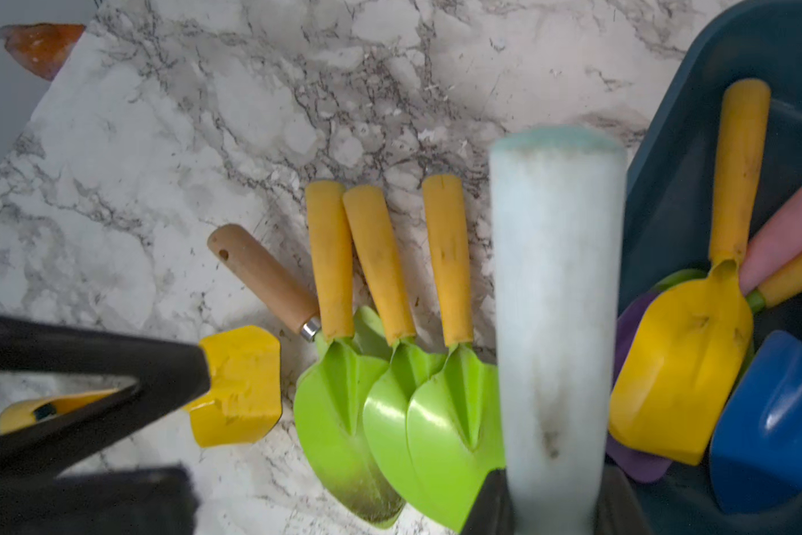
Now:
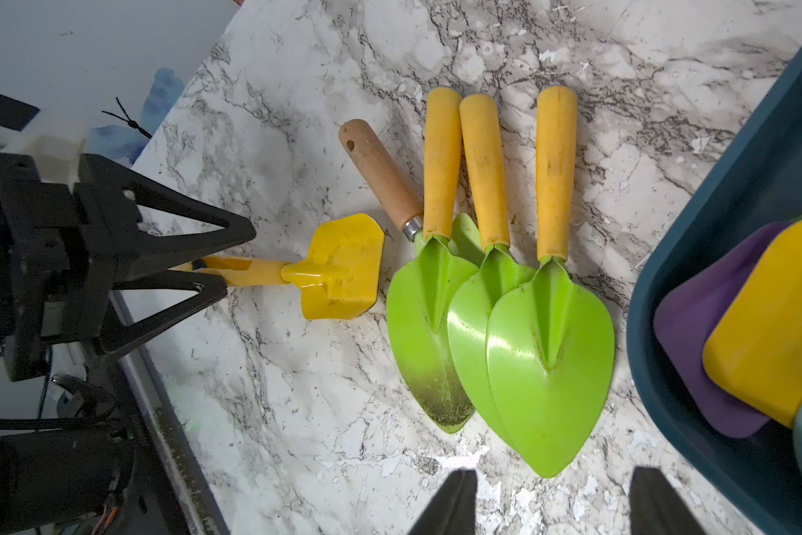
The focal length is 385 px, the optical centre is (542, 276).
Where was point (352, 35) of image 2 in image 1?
[205, 119]
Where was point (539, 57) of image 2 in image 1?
[418, 137]
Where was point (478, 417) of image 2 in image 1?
[410, 507]
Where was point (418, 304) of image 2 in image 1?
[330, 412]
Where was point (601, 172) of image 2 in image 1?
[494, 245]
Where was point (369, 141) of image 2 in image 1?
[246, 247]
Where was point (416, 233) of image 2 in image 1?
[316, 334]
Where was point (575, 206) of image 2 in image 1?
[475, 283]
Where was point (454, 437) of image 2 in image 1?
[390, 530]
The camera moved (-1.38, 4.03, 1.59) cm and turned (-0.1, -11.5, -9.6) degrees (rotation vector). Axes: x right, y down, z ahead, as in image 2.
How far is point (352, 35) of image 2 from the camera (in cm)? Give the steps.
In image 1: (205, 119)
Lens distortion: small, but non-square pixels can throw off triangulation
Depth ≈ 33.1 cm
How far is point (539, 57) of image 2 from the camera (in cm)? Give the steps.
In image 1: (418, 137)
Lens distortion: small, but non-square pixels can throw off triangulation
Depth ≈ 26.5 cm
